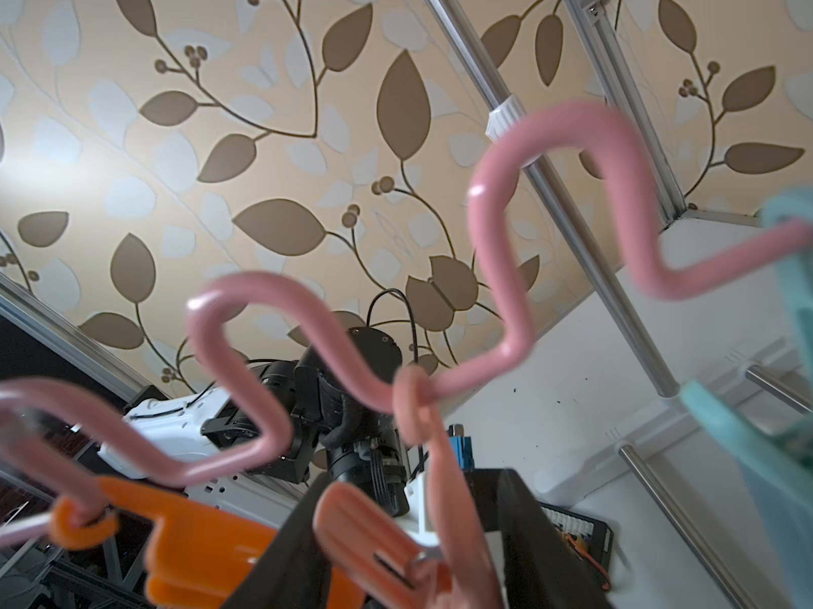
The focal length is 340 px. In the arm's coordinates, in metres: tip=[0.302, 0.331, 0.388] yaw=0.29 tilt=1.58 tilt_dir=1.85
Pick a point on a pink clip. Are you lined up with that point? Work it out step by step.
Pink clip: pixel (356, 531)
Where the gripper would land if lowered vertically: (415, 492)
Error right in the image: about 0.000 m
Error up in the image: about -0.019 m
Image right, in the arm's axes = (cos(yaw), sin(yaw)) = (cos(0.29), sin(0.29)) = (0.958, 0.286)
Image up, in the arm's axes = (-sin(yaw), cos(yaw)) = (-0.286, 0.958)
Move = error right * image right + error up * image up = 0.000 * (0.958, 0.286) + (-0.019) * (-0.286, 0.958) = (0.005, -0.018) m
Target = tip + move = (0.302, 0.331) + (0.005, -0.018) = (0.307, 0.313) m
Length of the move = sqrt(0.005^2 + (-0.018)^2) = 0.019 m
Lined up (within 0.02 m)? 0.019 < 0.02, so yes
